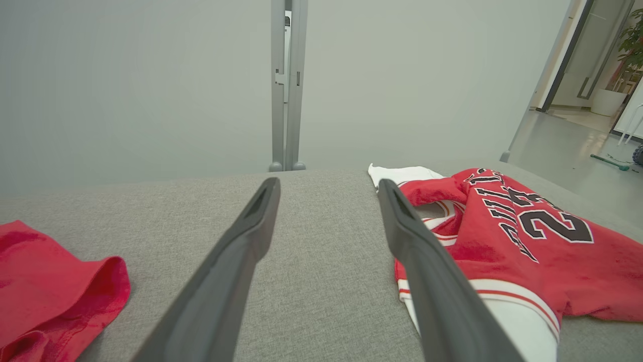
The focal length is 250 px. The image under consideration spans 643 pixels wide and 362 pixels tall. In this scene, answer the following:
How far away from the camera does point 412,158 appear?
0.91 metres

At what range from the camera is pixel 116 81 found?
53.3 cm

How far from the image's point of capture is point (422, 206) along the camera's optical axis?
347mm

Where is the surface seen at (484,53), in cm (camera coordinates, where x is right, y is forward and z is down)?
(53.7, 79.1, -39.9)

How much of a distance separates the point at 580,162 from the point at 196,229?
2.73 metres

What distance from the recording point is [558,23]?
828mm

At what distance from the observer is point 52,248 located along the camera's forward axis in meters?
0.21

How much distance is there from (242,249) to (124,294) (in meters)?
0.20

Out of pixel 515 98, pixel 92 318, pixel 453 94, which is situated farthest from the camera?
pixel 515 98

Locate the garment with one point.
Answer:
(527, 251)

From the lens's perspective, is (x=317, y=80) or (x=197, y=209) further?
(x=317, y=80)

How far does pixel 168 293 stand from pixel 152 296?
0.01 m

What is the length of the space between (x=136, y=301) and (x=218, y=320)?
203mm

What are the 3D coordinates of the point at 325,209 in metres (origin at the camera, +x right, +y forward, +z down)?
(0.006, 0.335, 0.048)

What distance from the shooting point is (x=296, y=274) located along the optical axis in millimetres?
237

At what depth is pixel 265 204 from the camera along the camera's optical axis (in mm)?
89

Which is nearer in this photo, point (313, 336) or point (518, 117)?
point (313, 336)

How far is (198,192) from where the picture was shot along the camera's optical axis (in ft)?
1.15
